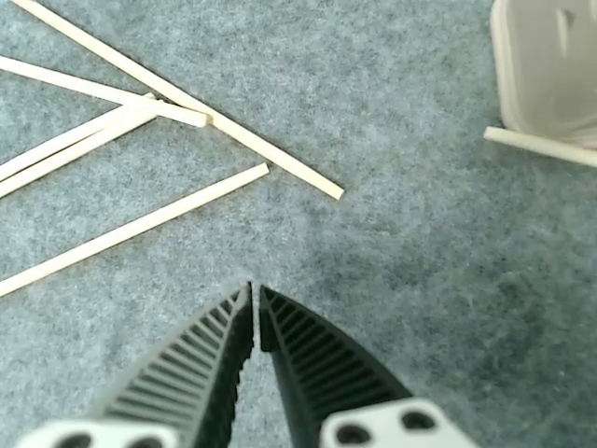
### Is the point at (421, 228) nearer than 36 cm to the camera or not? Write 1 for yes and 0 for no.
1

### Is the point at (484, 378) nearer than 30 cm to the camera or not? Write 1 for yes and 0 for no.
1

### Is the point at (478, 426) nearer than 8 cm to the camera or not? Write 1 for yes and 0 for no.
0

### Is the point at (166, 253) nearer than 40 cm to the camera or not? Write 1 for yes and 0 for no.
1

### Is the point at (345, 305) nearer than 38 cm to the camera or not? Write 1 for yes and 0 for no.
1

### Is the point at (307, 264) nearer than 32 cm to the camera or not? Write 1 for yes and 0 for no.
1

